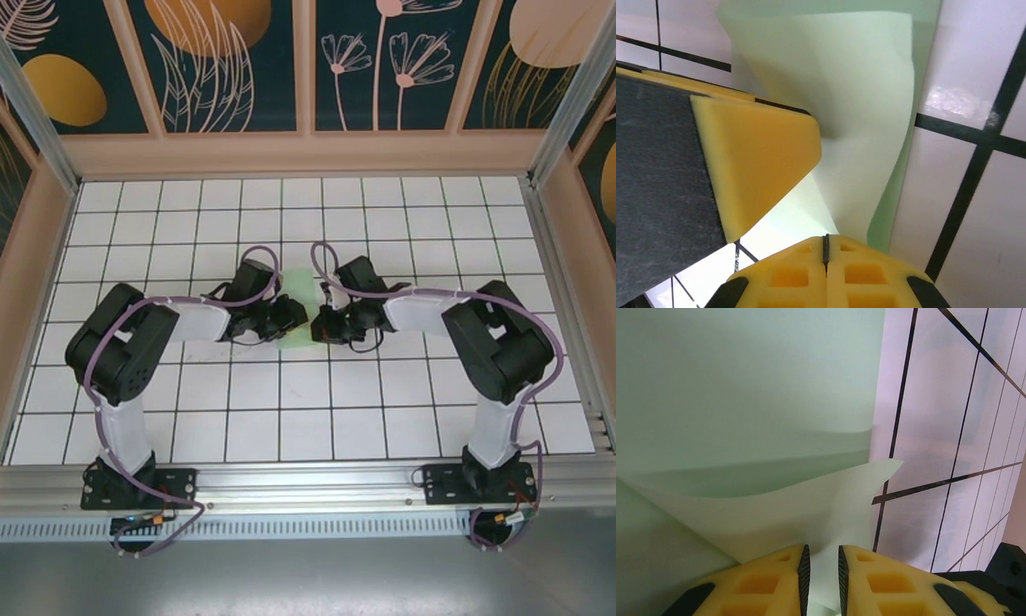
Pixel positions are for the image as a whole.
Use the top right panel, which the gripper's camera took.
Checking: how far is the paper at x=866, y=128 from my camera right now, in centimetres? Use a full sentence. The depth of the paper at x=866, y=128 is 8.6 cm.
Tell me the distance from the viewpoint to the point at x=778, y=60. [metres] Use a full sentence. From the lens, the point at x=778, y=60 is about 0.106 m away.
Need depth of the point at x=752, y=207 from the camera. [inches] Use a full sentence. Seen from the camera, the point at x=752, y=207 lies at a depth of 2.4 in.
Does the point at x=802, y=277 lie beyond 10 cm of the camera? nope
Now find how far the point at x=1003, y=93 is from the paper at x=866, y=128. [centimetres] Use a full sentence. The distance separating the paper at x=866, y=128 and the point at x=1003, y=93 is roughly 3.9 cm.
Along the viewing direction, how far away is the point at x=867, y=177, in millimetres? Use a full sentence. Relative to the camera, the point at x=867, y=177 sits at a depth of 89 mm.
